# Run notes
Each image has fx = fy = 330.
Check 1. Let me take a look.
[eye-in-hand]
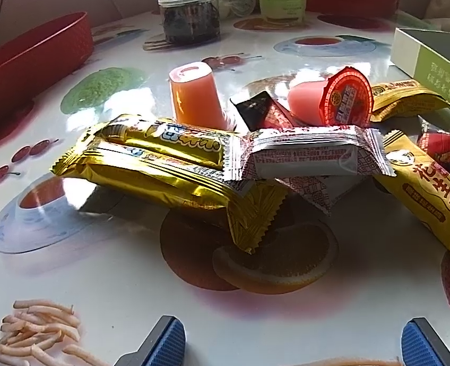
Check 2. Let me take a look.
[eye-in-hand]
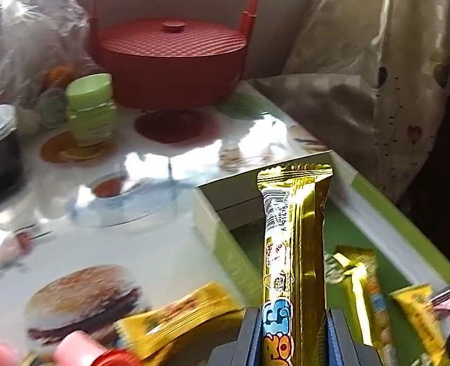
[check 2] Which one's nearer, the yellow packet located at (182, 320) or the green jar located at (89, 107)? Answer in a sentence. The yellow packet is nearer the lens.
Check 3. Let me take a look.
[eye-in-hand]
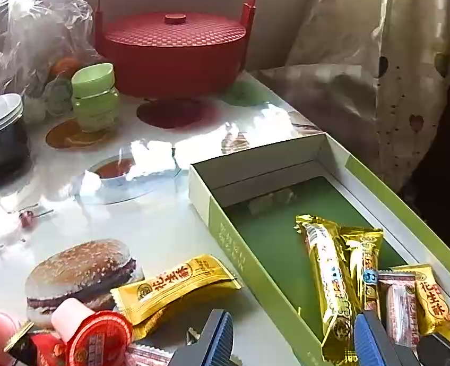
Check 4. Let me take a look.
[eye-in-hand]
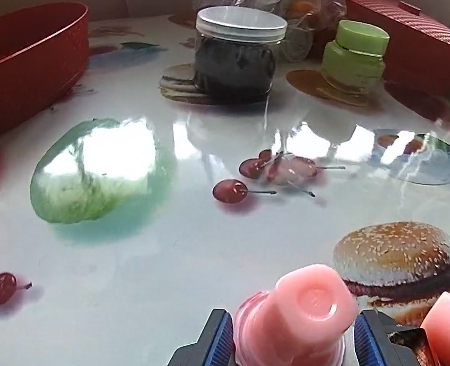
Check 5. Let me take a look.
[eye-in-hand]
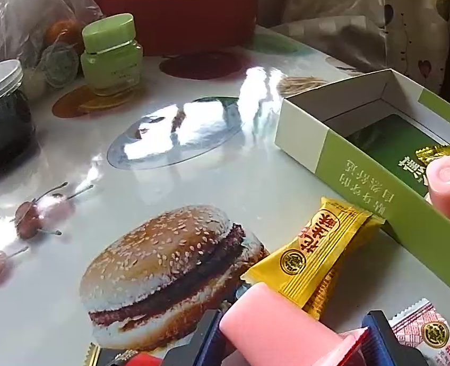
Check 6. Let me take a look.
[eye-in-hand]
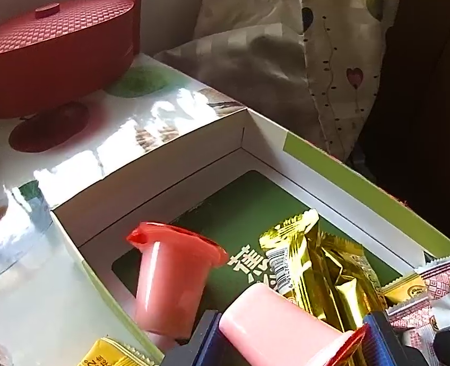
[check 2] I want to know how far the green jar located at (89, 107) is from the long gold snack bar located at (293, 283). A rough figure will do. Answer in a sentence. I get 287 mm.
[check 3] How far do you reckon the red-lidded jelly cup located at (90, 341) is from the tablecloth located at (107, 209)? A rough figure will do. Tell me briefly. Best guess: 134 mm.
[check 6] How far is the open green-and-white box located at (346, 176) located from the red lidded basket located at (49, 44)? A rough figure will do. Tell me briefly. Around 282 mm, point to point.
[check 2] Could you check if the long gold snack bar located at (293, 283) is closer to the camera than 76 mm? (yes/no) no
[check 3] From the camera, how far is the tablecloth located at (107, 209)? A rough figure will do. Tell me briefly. Somewhere near 265 mm.
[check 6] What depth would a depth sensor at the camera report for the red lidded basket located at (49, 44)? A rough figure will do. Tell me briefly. 255 mm or so.
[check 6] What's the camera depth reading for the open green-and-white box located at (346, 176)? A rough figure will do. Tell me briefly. 189 mm, roughly.
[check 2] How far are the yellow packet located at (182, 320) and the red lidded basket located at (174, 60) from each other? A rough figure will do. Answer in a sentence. My estimate is 293 mm.
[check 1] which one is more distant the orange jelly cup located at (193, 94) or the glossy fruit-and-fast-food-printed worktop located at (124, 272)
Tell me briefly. the orange jelly cup
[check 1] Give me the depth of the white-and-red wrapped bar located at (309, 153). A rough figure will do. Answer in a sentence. It's about 133 mm away.
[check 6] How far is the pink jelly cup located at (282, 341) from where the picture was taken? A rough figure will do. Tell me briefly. Depth: 92 mm.
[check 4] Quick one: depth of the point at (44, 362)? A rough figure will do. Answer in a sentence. The depth is 104 mm.
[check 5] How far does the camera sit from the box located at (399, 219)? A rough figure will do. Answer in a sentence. I'd estimate 158 mm.
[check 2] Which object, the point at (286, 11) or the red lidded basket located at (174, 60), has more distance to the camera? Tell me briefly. the point at (286, 11)
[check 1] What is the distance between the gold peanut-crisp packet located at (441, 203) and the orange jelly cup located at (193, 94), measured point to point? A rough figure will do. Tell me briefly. approx 145 mm
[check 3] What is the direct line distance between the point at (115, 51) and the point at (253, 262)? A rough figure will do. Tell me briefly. Looks like 335 mm.
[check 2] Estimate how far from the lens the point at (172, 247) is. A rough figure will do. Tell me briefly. Somewhere near 246 mm.
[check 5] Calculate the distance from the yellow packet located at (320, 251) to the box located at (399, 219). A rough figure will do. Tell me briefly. ~56 mm
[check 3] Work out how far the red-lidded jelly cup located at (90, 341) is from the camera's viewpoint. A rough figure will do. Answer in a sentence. That's 148 mm.
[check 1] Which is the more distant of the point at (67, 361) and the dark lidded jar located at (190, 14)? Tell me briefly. Looks like the dark lidded jar located at (190, 14).
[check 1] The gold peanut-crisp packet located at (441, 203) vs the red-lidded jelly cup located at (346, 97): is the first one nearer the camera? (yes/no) yes
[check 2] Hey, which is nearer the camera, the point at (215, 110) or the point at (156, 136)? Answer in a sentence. The point at (156, 136) is the nearer one.
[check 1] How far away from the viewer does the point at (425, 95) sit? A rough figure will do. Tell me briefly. Close to 192 mm.
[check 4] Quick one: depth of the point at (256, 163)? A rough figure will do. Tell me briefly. Roughly 197 mm from the viewpoint.
